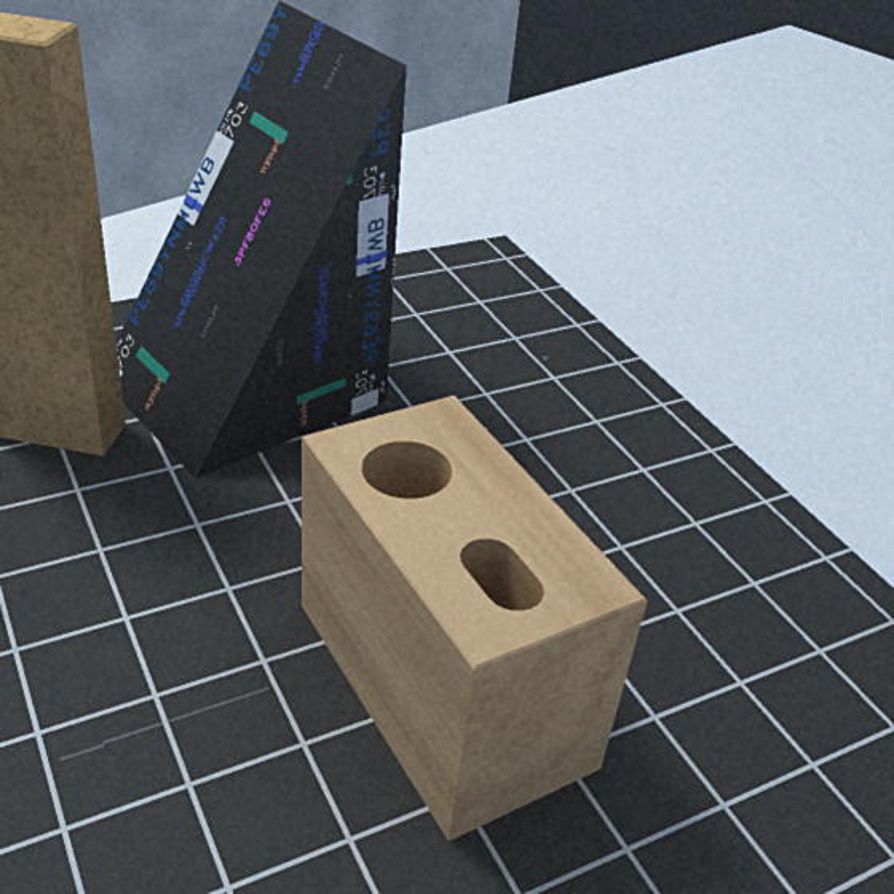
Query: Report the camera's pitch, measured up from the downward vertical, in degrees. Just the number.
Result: 52
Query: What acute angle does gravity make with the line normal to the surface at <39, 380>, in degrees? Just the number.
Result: 90
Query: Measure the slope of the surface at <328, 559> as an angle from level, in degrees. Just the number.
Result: 90
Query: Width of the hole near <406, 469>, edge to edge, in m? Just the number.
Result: 0.020
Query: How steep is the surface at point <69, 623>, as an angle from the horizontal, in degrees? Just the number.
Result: 0
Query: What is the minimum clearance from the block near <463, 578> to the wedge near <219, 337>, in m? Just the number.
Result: 0.059
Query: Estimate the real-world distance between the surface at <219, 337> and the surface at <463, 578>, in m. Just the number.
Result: 0.137
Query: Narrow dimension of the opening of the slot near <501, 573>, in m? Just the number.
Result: 0.012
